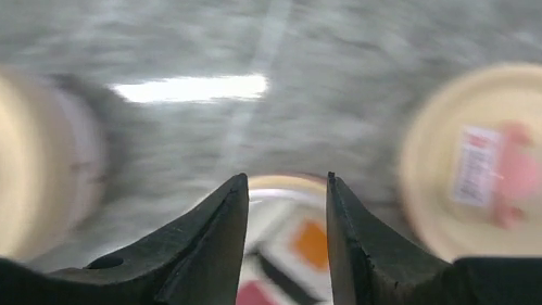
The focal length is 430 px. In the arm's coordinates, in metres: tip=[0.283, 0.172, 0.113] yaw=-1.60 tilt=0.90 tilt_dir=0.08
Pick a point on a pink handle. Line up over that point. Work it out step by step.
Pink handle: at (517, 172)
Spot straight below the gripper: (306, 175)
Offset right in the picture ~ 0.105 m
Offset up in the picture ~ 0.001 m
Picture right, in the arm's axes = (cos(yaw), sin(yaw)) = (cos(-1.60), sin(-1.60)) = (-0.029, -1.000)
Picture up, in the arm's axes = (-sin(yaw), cos(yaw)) = (1.000, -0.029)
Move = offset right * picture right + offset up * picture up = 0.105 * (-0.029, -1.000) + 0.001 * (1.000, -0.029) = (-0.002, -0.105) m
New position = tip + move = (0.283, 0.172) + (-0.002, -0.105) = (0.281, 0.067) m
Length of the move = sqrt((-0.002)**2 + (-0.105)**2) = 0.105 m
Lined up to begin with (within 0.02 m)? 0.105 >= 0.02, so no
